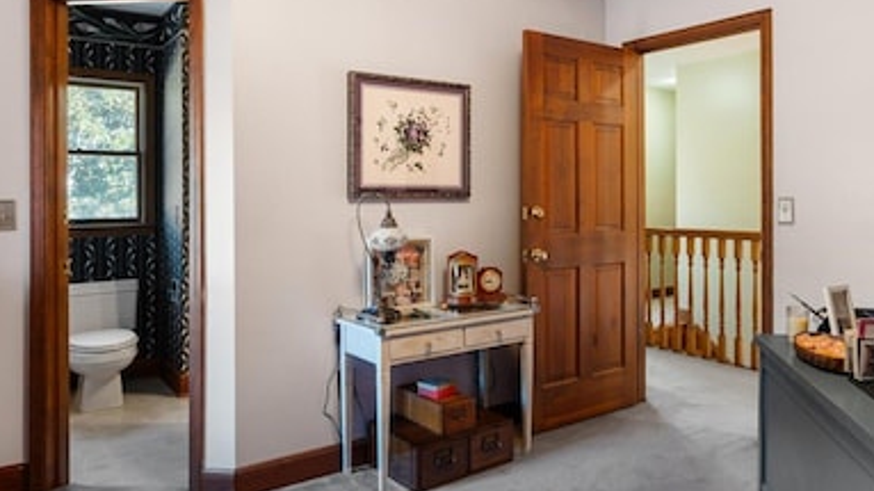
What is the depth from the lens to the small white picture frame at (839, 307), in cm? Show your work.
Opposite edges: (837, 285), (843, 336)
Actual size across the view ≈ 15.2 cm
Apparent size = √((843 - 837)² + (336 - 285)²) = 51 px
Focal length ≈ 670 px
Distance = focal length × actual size / apparent size = 670 × 15.2 / 51 = 199.7 cm
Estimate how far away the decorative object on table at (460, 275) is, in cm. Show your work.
Opposite edges: (464, 250), (459, 307)
Actual size across the view ≈ 28.2 cm
Apparent size = √((464 - 459)² + (307 - 250)²) = 57 px
Distance = focal length × actual size / apparent size = 670 × 28.2 / 57 = 331.5 cm
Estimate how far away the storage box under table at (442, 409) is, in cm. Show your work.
Opposite edges: (395, 409), (476, 415)
Actual size across the view ≈ 36.7 cm
Apparent size = √((476 - 395)² + (415 - 409)²) = 81 px
Distance = focal length × actual size / apparent size = 670 × 36.7 / 81 = 303.6 cm
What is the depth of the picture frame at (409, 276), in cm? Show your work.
Opposite edges: (412, 238), (411, 306)
Actual size across the view ≈ 32.3 cm
Apparent size = √((412 - 411)² + (306 - 238)²) = 68 px
Distance = focal length × actual size / apparent size = 670 × 32.3 / 68 = 318.2 cm
